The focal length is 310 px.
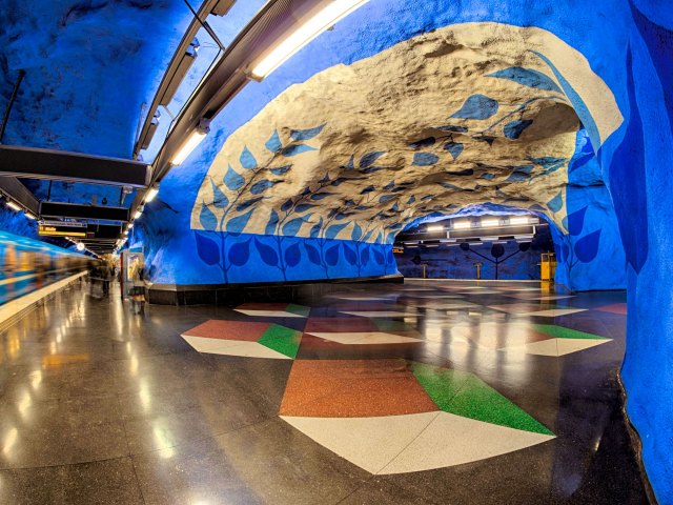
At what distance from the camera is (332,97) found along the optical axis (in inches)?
260

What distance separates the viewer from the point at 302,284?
13.9 m

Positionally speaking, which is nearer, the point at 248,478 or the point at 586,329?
the point at 248,478

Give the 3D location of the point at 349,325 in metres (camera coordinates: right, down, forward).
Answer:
(0.27, 1.50, 6.32)

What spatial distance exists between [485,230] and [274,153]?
20.6 m

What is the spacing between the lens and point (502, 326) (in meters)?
5.91

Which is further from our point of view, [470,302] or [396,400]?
[470,302]

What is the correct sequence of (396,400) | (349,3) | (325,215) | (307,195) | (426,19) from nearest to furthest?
(349,3)
(396,400)
(426,19)
(307,195)
(325,215)

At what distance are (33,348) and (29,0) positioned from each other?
4678mm

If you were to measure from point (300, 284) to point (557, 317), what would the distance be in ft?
31.3

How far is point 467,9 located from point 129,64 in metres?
5.49

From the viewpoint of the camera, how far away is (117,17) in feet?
14.3

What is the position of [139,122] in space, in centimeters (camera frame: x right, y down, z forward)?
(-455, -300, 711)

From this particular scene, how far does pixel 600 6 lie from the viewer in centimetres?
263

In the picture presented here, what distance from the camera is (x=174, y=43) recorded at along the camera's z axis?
494 centimetres

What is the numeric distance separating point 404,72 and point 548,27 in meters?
2.42

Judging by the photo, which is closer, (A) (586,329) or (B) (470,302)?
(A) (586,329)

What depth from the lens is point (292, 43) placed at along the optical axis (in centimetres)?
282

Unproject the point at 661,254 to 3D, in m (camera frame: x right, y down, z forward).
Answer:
(1.85, 0.01, 1.75)

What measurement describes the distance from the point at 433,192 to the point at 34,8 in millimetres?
12870

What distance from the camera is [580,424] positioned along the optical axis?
2311mm

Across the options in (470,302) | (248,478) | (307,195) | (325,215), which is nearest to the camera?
(248,478)

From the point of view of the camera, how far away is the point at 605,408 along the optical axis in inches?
101
